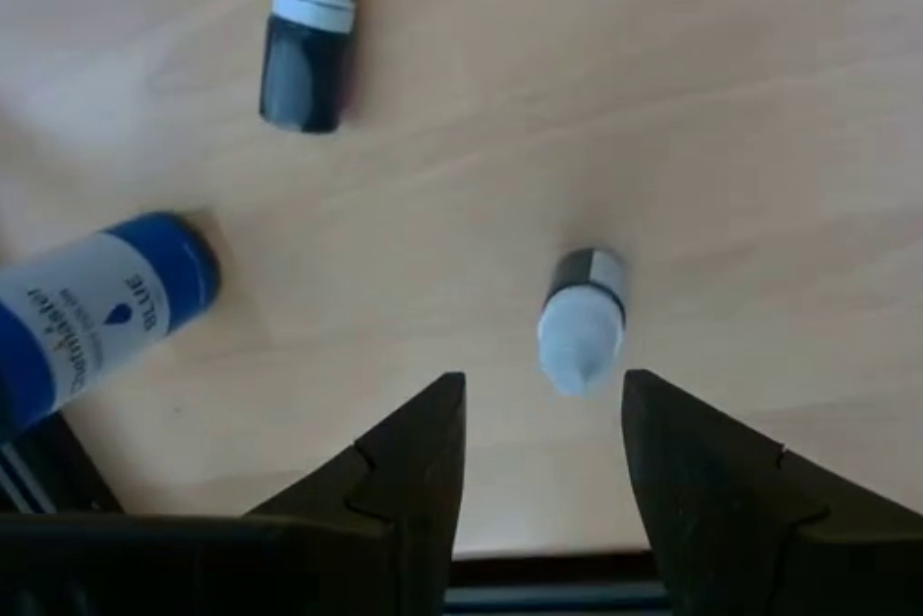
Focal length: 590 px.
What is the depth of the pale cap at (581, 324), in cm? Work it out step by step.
Actual size ≈ 2.5 cm
Opposite edges: (581, 286), (581, 393)
Apparent size = 393 - 286 = 107 px
Depth = focal length * actual size / apparent size = 590 * 2.5 / 107 = 13.8 cm
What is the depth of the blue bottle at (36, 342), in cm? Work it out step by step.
Actual size ≈ 3.2 cm
Opposite edges: (7, 268), (60, 404)
Apparent size = sqrt((60 - 7)^2 + (404 - 268)^2) = 146 px
Depth = focal length * actual size / apparent size = 590 * 3.2 / 146 = 12.9 cm
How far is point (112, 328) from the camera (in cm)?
14.0
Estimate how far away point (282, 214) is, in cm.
16.5
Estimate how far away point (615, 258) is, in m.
0.15
